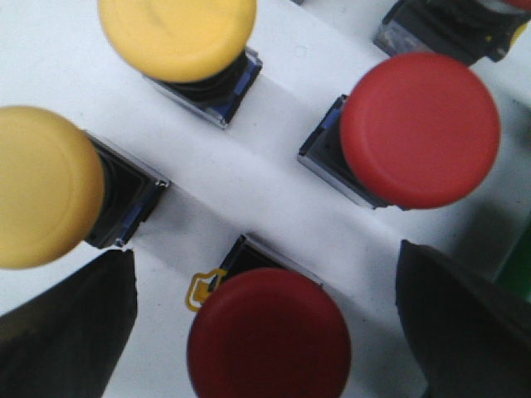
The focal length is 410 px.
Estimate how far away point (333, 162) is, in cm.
13.4
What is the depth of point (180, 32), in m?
0.097
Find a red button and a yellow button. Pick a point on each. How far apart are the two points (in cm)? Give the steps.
Red button: pixel (268, 337), depth: about 9.3 cm
Yellow button: pixel (52, 182), depth: about 9.2 cm
Offset across the image: about 6.0 cm
Depth offset = 9.3 - 9.2 = 0.1 cm
Distance = sqrt(offset across the image^2 + depth offset^2) = sqrt(6.0^2 + 0.1^2) = 6.0 cm
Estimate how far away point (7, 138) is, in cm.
9.3
